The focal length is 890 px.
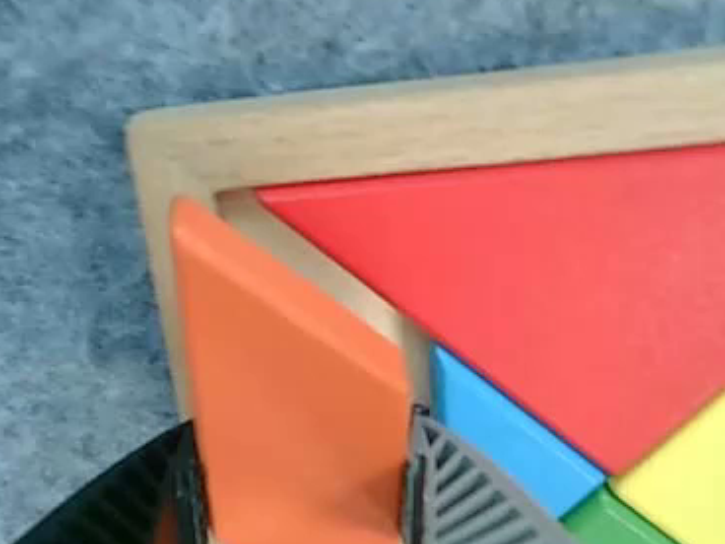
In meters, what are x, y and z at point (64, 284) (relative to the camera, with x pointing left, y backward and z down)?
(0.044, -0.128, 0.002)

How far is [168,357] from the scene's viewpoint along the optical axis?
12.7 cm

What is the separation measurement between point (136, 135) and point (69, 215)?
0.020 meters

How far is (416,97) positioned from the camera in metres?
0.112

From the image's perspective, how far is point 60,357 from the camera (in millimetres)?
133

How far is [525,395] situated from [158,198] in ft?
0.191

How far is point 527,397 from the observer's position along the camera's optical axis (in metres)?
0.129

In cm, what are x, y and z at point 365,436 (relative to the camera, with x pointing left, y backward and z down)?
(0.0, -11.7, 2.2)

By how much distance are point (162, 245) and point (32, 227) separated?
0.87 inches

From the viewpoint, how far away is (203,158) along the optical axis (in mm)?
114

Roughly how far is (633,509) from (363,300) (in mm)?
52

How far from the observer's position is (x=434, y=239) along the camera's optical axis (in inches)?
4.70

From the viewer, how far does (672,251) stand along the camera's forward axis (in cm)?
12.1

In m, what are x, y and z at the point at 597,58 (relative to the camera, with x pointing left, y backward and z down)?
(-0.030, -0.121, -0.027)

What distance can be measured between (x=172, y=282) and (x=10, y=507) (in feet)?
0.183

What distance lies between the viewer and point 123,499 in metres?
0.106

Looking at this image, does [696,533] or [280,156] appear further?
[696,533]

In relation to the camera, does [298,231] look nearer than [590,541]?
Yes

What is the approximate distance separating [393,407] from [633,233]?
38 mm

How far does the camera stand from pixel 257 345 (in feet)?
0.359

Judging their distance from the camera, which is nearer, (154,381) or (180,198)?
(180,198)
